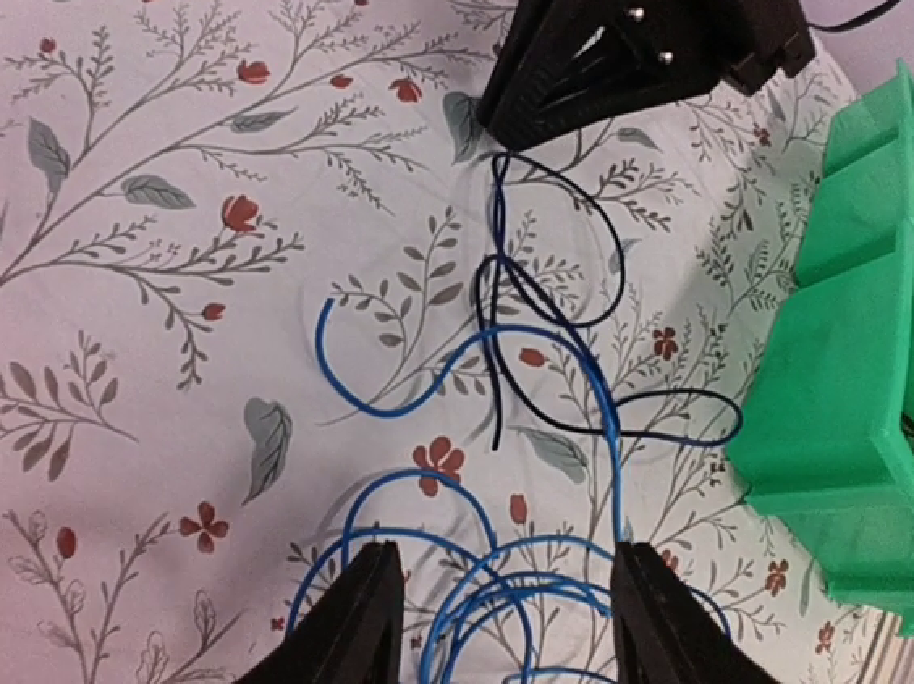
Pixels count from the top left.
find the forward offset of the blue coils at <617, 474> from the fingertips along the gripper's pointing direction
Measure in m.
Close to 0.072m.
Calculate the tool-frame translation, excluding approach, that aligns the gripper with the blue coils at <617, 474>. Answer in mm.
The gripper should go 37mm right and 48mm down.
